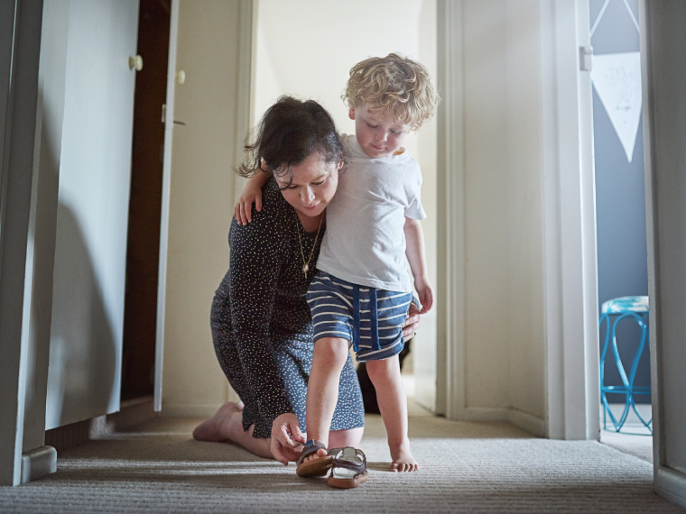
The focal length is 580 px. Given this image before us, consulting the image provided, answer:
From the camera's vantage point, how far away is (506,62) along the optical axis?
222 cm

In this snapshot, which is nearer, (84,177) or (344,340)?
(344,340)

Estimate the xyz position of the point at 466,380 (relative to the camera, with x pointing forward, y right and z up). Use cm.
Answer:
(214, 45, -46)

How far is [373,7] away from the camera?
4.09m

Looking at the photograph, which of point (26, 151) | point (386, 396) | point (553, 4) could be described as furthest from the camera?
point (553, 4)

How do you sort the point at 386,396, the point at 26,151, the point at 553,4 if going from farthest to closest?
the point at 553,4 → the point at 386,396 → the point at 26,151

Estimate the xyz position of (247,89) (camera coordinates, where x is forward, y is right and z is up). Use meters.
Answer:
(2.22, -0.37, 0.65)

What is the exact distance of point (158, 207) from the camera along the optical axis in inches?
80.0

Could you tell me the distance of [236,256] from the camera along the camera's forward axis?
4.16 feet

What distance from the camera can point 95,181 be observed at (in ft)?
4.70

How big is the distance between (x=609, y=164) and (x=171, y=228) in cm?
200

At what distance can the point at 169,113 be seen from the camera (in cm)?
168

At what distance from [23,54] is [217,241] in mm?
1179

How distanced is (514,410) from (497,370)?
0.17 meters

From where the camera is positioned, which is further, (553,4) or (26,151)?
(553,4)

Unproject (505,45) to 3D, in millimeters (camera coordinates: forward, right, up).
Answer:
(2221, 623, 810)

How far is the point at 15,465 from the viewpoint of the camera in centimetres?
97

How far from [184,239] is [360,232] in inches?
44.9

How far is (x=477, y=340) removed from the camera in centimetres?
215

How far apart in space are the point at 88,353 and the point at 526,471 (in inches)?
41.0

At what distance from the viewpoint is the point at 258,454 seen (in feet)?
4.51

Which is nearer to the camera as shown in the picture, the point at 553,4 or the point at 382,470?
the point at 382,470

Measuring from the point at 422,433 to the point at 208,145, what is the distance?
4.28 feet
